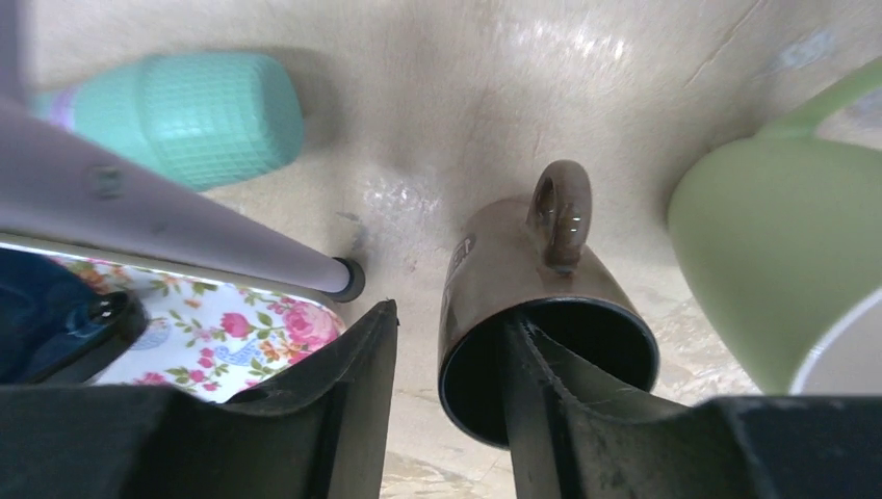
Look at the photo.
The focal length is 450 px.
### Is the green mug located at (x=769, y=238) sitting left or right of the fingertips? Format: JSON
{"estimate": "right"}

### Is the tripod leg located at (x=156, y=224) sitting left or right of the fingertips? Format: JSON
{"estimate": "left"}

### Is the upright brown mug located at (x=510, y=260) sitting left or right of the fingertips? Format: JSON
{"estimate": "right"}

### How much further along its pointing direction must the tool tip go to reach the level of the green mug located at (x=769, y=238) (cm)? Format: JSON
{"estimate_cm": 1.0}

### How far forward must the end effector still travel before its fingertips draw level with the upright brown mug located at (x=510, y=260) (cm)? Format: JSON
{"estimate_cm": 0.7}

